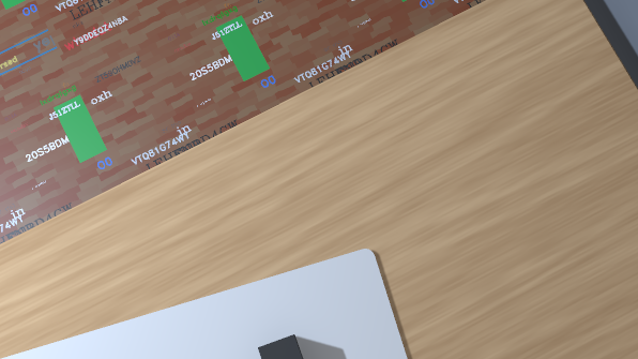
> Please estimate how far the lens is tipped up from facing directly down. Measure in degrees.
12 degrees.
